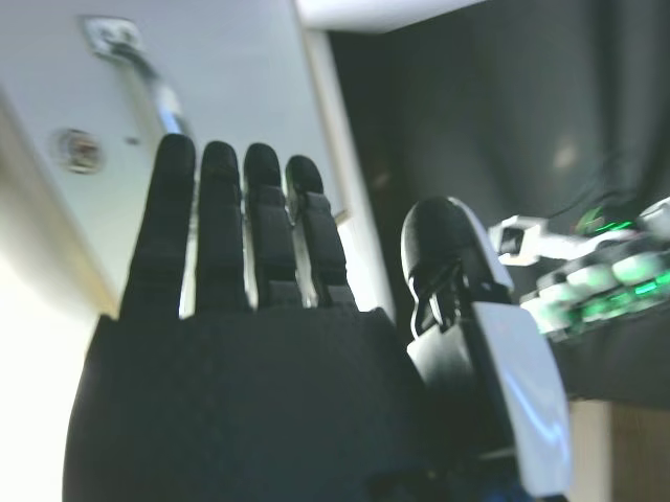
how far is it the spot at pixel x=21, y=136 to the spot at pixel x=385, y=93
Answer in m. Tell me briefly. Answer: About 0.660 meters.
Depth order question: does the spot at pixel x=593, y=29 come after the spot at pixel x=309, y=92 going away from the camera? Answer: Yes.
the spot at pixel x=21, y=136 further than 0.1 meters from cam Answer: Yes.
